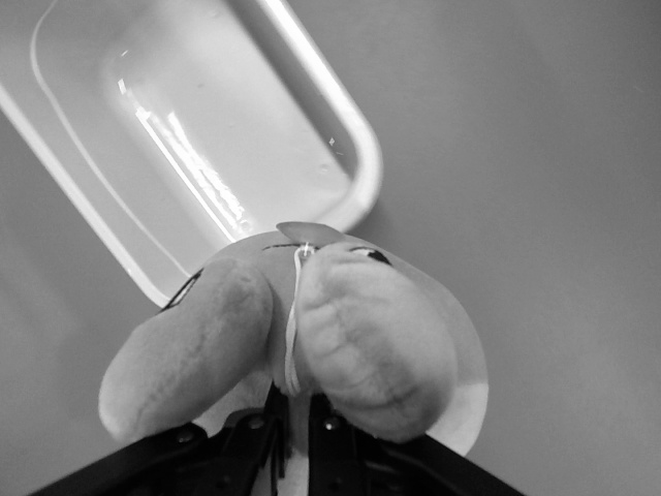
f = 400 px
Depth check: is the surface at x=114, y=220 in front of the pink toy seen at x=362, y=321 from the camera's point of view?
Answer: no
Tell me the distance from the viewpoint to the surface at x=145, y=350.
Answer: Roughly 11.0 cm from the viewpoint.
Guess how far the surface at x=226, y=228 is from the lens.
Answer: 48.0 cm from the camera.
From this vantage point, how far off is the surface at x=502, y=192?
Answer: 43.6 cm.
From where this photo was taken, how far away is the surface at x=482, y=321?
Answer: Roughly 46.4 cm.
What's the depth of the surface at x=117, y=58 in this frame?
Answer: Estimated at 45.7 cm.
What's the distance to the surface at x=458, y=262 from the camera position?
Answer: About 45.5 cm from the camera.
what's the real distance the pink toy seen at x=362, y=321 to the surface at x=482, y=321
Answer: I'd say 39.8 cm.
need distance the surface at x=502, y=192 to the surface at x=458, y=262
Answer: I get 9.1 cm.
